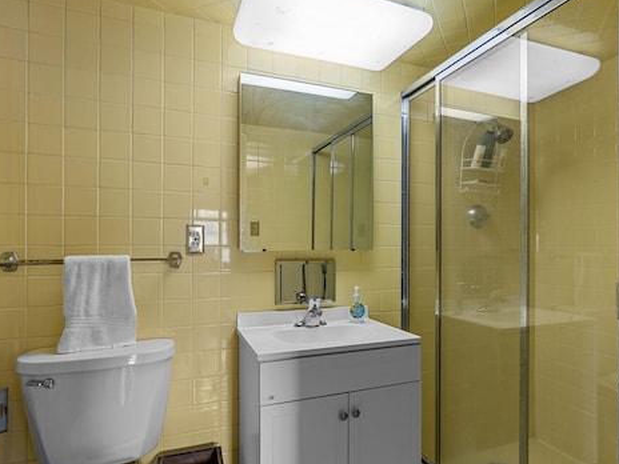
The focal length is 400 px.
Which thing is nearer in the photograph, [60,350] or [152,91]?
[60,350]

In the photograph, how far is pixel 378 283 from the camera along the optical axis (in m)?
2.00

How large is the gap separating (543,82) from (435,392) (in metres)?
1.44

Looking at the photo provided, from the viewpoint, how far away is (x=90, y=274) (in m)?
1.50

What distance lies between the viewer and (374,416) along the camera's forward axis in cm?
142

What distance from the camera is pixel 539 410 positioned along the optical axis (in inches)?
53.1

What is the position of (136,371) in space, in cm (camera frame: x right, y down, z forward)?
(-58, 48, 141)

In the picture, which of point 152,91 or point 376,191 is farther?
point 376,191

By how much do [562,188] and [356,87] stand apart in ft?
3.55

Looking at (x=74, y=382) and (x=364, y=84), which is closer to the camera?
(x=74, y=382)

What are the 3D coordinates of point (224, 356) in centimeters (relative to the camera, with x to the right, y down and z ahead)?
(-35, 53, 173)

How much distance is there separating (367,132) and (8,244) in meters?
1.52

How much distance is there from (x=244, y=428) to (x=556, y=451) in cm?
116

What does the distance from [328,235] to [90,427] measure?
1.13 m

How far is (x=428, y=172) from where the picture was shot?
196 cm

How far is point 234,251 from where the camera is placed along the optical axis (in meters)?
1.76

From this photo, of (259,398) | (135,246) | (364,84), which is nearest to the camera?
(259,398)

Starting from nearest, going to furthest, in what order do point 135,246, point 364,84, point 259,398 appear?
point 259,398 → point 135,246 → point 364,84

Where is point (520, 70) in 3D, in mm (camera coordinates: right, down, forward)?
(793, -605, 1450)

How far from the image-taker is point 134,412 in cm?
140

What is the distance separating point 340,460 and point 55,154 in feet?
5.00

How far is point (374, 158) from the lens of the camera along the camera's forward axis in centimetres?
201

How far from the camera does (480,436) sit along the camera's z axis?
5.24 feet
